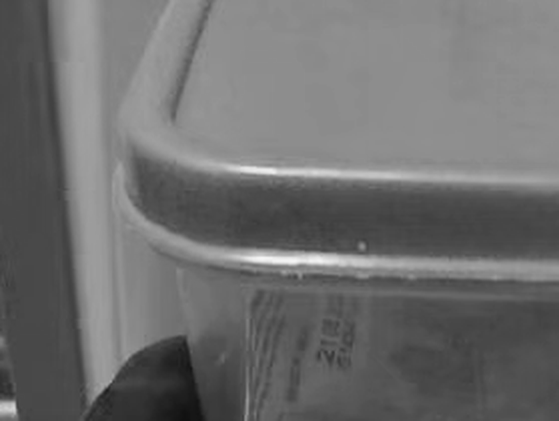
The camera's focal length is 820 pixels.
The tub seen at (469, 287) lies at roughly six centimetres from the camera.
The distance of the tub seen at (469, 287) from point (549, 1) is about five centimetres.
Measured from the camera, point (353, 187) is six centimetres away.
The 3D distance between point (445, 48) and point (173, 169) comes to four centimetres.
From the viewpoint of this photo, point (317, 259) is six centimetres away.
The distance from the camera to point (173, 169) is six centimetres.
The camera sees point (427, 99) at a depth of eight centimetres.
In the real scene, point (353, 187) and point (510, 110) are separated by two centimetres, point to point.
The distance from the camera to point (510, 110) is seven centimetres.
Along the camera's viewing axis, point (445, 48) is nine centimetres out.
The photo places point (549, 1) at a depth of ten centimetres.
